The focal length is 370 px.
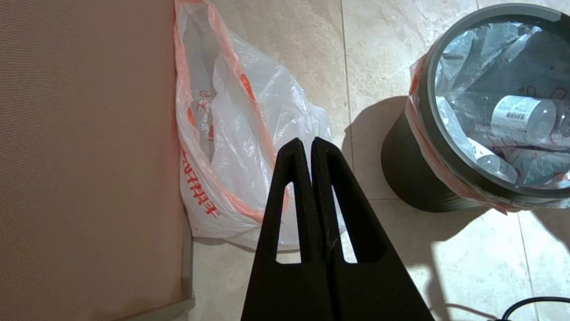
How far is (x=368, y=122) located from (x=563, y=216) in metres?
0.406

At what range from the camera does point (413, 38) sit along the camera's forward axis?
0.854 m

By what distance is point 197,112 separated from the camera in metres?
0.561

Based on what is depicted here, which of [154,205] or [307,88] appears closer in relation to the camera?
[154,205]

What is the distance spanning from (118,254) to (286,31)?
2.112 feet

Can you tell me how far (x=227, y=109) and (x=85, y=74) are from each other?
30.3cm

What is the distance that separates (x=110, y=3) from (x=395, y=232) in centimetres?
58.7

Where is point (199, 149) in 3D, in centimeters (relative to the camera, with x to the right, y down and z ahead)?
(-11.8, -1.5, 50.7)

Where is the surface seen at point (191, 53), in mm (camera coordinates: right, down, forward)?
(-147, -167, 583)

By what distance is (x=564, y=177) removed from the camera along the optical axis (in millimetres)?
457

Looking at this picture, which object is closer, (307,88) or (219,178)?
(219,178)

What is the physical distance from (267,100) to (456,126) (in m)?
0.332

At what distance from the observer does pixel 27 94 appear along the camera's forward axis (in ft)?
0.707

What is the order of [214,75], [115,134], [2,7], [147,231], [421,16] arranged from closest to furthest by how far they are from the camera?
[2,7]
[115,134]
[147,231]
[214,75]
[421,16]

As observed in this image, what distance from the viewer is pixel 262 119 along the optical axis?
56.7 cm

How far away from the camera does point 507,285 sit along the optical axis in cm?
68.1

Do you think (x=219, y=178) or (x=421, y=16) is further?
(x=421, y=16)

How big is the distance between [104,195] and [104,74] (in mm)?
101

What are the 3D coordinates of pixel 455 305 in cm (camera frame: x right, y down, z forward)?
(30.0, 25.8, 66.8)

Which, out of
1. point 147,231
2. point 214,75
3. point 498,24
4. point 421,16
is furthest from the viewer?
point 421,16

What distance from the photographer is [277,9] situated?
0.857 meters

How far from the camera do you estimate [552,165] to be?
49.7 cm

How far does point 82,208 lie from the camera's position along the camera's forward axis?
0.276 meters
